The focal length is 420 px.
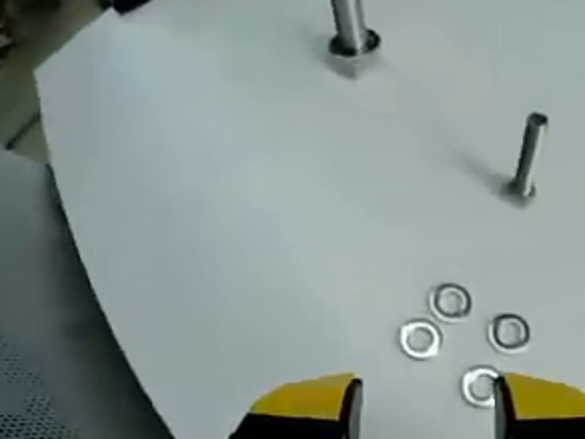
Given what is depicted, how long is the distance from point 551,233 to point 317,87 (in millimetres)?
170

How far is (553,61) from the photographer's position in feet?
0.731

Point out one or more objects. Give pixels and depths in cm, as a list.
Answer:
- thin threaded stud [525,155]: 15.9 cm

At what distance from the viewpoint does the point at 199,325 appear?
0.681 ft

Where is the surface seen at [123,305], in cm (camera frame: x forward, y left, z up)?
(22.9, 10.0, -4.9)

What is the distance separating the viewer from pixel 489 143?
0.680 ft

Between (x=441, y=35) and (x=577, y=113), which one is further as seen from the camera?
(x=441, y=35)

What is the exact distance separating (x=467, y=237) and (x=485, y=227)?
0.010 metres

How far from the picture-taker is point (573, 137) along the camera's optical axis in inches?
7.57

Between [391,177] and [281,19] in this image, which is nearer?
[391,177]

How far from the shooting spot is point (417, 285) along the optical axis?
183mm

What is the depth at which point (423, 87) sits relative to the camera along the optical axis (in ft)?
0.791

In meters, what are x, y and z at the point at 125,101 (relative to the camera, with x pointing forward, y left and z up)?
(0.331, 0.147, 0.094)

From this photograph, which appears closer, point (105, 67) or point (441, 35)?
point (441, 35)

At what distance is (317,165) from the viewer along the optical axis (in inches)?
9.22

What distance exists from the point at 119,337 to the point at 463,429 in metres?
0.181

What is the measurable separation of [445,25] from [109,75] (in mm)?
306

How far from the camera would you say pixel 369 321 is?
0.598 feet
